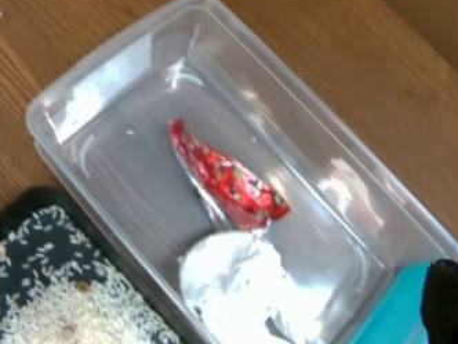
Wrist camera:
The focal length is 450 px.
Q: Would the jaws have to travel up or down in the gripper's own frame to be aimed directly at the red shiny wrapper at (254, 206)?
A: down
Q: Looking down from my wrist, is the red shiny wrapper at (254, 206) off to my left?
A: no
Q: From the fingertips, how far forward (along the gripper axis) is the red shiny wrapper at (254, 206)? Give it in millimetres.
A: about 255 mm
